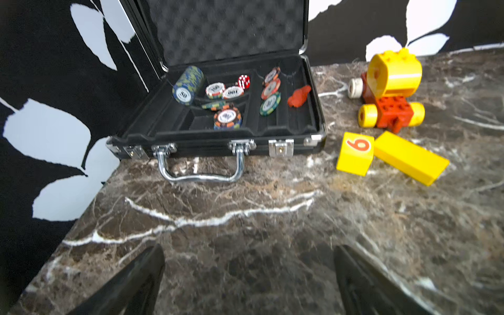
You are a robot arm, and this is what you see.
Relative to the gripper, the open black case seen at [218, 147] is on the left.
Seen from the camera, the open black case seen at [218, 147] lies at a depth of twenty-two centimetres.
